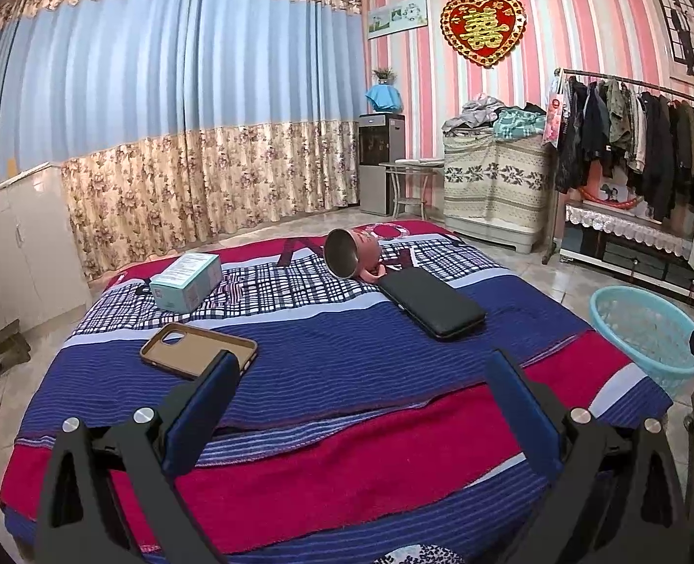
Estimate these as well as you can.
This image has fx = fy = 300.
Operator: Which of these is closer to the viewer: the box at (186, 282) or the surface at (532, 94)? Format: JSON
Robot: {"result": "box at (186, 282)"}
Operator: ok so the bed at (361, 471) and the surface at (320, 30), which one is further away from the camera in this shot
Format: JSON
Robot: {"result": "surface at (320, 30)"}
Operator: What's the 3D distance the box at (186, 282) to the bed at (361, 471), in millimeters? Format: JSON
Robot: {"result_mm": 332}
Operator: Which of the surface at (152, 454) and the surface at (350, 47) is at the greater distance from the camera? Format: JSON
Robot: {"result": "surface at (350, 47)"}
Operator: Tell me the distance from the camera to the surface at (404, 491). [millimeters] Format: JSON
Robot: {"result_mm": 169}
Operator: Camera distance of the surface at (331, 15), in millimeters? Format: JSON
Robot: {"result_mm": 2201}
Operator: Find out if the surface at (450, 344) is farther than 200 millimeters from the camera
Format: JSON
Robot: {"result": true}
